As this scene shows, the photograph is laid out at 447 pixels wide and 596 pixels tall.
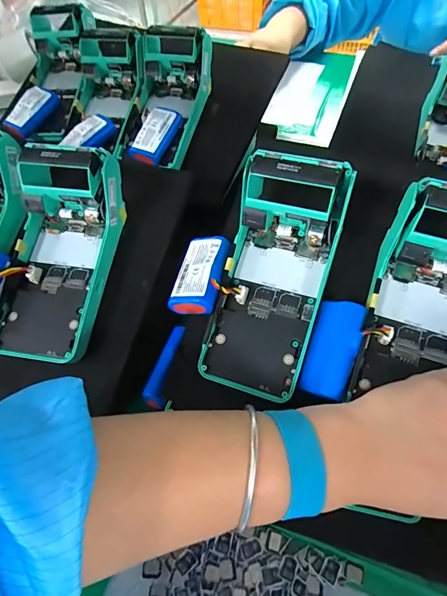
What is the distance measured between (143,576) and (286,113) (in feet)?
2.08

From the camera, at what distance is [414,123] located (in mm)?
412

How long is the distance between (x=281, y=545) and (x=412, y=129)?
433mm

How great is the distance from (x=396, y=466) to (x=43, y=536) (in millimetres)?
170

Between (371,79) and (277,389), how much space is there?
0.40 meters

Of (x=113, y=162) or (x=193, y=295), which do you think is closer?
(x=193, y=295)

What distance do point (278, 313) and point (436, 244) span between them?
0.377 ft

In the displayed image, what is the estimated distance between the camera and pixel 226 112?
0.45 meters

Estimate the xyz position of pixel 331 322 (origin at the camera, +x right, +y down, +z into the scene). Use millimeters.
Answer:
(76, 17, 259)

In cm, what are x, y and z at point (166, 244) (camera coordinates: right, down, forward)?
(-5.1, -4.8, 32.7)

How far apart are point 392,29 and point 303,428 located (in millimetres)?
810

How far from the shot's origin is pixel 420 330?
0.26 metres

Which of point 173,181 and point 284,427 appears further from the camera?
point 173,181

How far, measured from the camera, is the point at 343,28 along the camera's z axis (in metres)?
0.72

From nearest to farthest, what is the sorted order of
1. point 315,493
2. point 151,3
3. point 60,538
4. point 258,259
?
point 60,538 < point 315,493 < point 258,259 < point 151,3

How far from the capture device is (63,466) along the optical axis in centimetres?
14.6

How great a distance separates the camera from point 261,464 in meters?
0.19

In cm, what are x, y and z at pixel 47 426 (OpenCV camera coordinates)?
(-7.6, 5.6, 15.9)

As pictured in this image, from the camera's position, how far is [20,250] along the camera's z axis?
1.032 feet

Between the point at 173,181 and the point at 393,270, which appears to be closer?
the point at 393,270

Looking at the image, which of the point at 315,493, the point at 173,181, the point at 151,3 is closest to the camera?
the point at 315,493

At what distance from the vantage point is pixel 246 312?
0.28 m

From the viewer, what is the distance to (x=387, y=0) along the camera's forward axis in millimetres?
669
